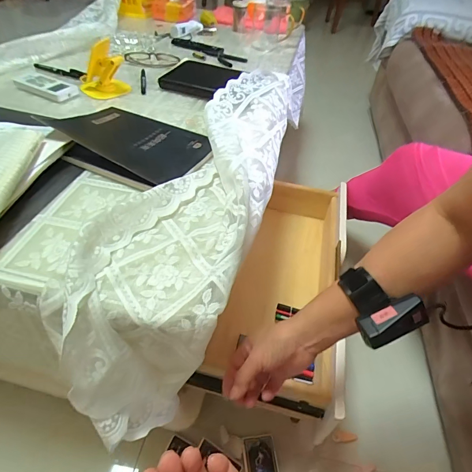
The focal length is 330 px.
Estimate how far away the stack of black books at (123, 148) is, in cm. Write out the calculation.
Edge pixels: (31, 115), (197, 167)
Real span ≈ 27.9 cm
Span in pixels = √((197 − 31)² + (167 − 115)²) = 174 px
Distance = focal length × real span / span in pixels = 330 × 27.9 / 174 = 52.9 cm
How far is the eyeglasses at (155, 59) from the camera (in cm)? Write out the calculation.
Edge pixels: (124, 58), (180, 60)
Real span ≈ 13.8 cm
Span in pixels = √((180 − 124)² + (60 − 58)²) = 56 px
Distance = focal length × real span / span in pixels = 330 × 13.8 / 56 = 81.3 cm
